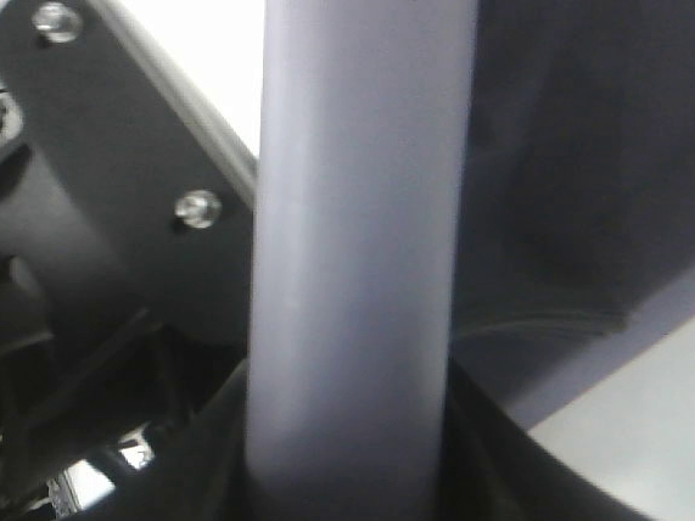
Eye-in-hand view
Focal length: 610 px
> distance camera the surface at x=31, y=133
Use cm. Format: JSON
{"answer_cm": 12.4}
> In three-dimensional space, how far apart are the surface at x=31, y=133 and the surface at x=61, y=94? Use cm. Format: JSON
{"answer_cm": 1.0}
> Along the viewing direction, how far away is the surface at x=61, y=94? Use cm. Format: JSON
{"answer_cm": 12.4}
